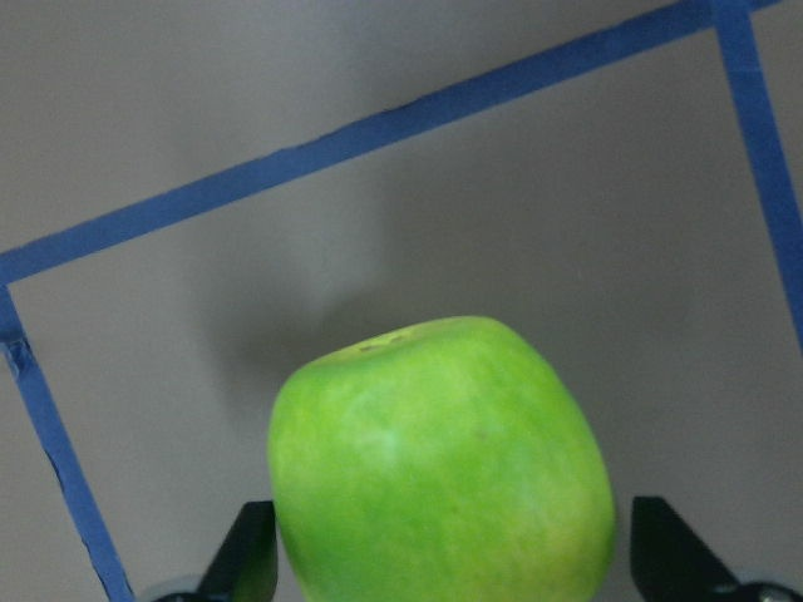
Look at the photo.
1. Vertical misalignment, gripper frame, to the green apple: how much and which way in centimeters? Roughly is fine.
You need 2 cm up.
